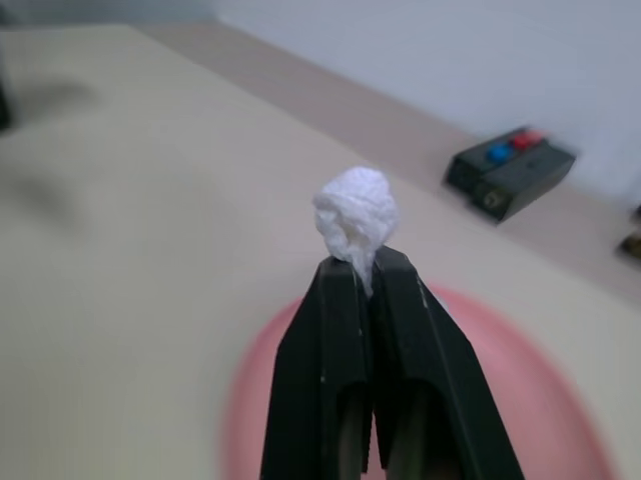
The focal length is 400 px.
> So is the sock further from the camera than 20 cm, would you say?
I don't see the sock anywhere in the frame.
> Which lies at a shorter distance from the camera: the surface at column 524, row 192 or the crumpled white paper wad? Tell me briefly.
The crumpled white paper wad, it seems.
